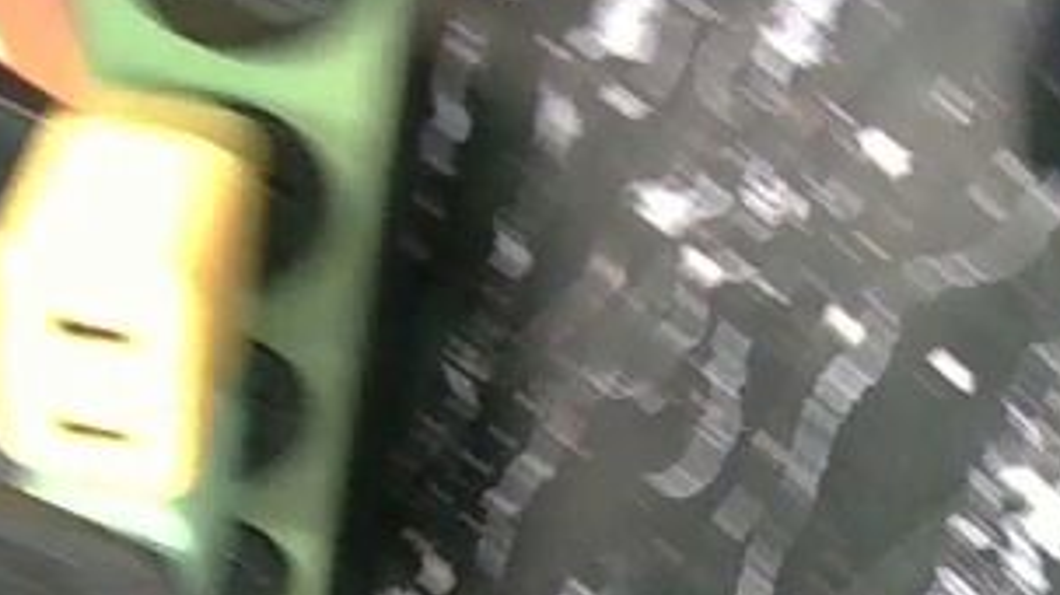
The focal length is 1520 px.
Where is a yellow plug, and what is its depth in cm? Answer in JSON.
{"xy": [117, 299], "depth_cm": 19.7}
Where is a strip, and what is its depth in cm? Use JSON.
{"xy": [232, 71], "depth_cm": 22.0}
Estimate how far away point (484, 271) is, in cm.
38.4
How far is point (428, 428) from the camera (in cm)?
39.3
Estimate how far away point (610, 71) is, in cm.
36.3
